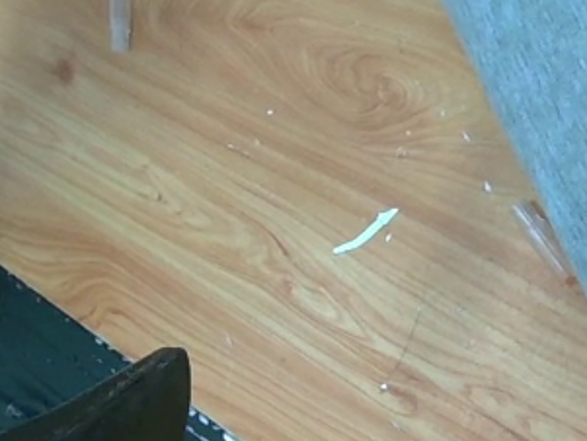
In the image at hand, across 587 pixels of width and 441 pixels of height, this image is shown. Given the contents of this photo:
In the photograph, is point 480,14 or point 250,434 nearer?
point 480,14

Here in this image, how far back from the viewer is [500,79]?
0.807ft

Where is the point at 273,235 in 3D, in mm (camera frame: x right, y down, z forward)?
(-8, 7, 335)

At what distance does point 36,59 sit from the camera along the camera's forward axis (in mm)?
441

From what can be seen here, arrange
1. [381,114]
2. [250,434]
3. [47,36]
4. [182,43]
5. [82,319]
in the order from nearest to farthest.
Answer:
1. [381,114]
2. [250,434]
3. [182,43]
4. [82,319]
5. [47,36]

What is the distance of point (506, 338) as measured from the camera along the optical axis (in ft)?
0.877

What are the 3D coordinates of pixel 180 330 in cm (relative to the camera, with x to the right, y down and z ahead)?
(-5.2, 5.2, 36.4)

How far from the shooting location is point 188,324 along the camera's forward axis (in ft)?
1.187

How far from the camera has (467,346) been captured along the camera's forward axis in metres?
0.276

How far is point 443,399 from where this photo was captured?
0.920ft

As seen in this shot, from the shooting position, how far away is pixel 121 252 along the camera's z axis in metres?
0.391

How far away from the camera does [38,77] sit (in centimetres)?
43.9

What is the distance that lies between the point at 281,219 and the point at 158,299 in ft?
0.269

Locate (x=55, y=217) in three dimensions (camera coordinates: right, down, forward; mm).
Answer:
(-124, -1, 424)

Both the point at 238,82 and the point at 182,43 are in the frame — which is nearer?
the point at 238,82

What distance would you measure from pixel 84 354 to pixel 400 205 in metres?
0.197

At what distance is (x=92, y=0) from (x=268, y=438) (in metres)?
0.242

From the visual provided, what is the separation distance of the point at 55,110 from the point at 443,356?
0.847 ft

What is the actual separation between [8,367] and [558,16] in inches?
13.67

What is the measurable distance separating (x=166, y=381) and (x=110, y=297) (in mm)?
264

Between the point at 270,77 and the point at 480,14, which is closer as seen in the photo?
the point at 480,14

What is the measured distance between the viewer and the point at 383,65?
0.307 m

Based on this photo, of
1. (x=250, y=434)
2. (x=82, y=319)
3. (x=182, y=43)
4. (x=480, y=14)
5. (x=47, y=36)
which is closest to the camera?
(x=480, y=14)
